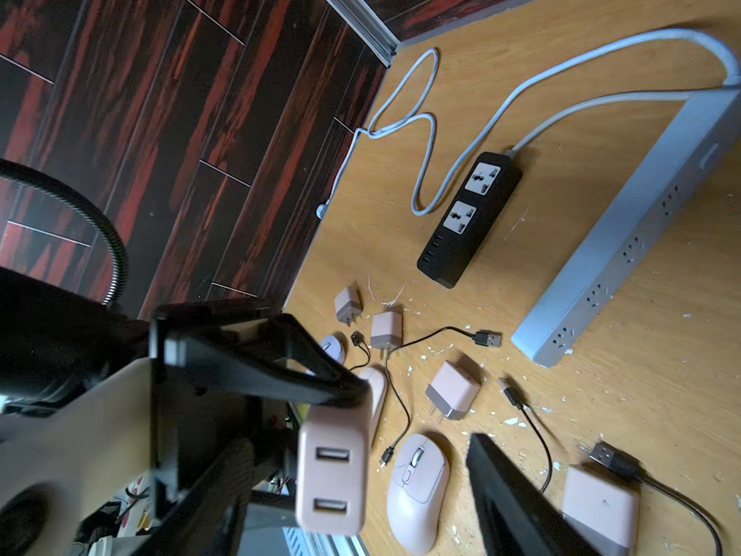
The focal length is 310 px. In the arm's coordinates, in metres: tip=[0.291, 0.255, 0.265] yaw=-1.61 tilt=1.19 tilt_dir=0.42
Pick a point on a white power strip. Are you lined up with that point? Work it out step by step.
White power strip: pixel (706, 126)
Spot straight below the gripper: (595, 463)
Gap right in the picture ≈ 0.142 m
Gap up in the picture ≈ 0.194 m
Picture right, in the arm's axes = (cos(yaw), sin(yaw)) = (cos(-1.61), sin(-1.61)) = (-0.039, -0.999)
Picture up, in the arm's axes = (-sin(yaw), cos(yaw)) = (0.999, -0.039)
Move = gap right × picture right + gap up × picture up = 0.142 × (-0.039, -0.999) + 0.194 × (0.999, -0.039) = (0.188, -0.149) m
Goal = tip + move = (0.291, 0.255) + (0.188, -0.149) = (0.479, 0.106) m
Length of the move = √(0.188² + (-0.149)²) = 0.240 m
Lined up (within 0.02 m)? 0.240 ≥ 0.02, so no
